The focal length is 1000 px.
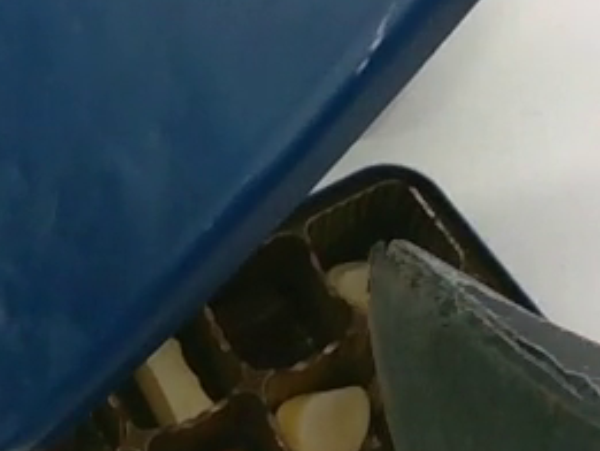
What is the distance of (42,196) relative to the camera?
173mm

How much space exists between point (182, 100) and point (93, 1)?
0.085 feet

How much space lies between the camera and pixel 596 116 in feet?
1.496

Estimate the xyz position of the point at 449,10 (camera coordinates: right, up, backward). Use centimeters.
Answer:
(2.1, 3.1, -14.7)

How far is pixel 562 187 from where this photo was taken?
0.436 metres

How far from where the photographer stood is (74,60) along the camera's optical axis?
0.557 feet

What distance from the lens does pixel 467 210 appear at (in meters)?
0.428

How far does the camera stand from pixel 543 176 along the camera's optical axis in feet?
1.441

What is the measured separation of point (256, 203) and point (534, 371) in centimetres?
6.7

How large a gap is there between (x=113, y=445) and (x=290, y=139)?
19.8 cm

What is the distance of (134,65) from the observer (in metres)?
0.165

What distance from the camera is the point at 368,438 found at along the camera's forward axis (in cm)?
35.7

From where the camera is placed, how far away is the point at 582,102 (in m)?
0.459

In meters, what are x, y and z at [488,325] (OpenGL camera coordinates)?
(0.019, -0.010, -0.112)

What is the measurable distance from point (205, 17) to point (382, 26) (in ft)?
0.098

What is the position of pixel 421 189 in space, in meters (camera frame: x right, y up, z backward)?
(0.041, 0.013, -0.367)
